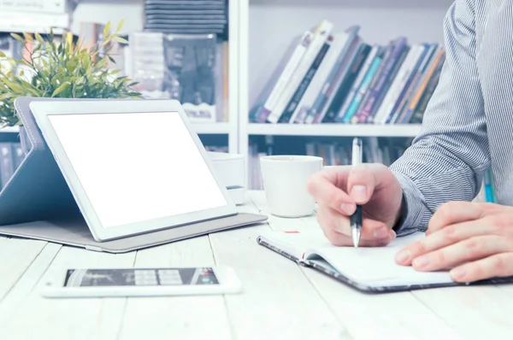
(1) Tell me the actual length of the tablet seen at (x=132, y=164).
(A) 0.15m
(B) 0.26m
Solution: B
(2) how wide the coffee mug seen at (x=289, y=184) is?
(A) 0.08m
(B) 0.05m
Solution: A
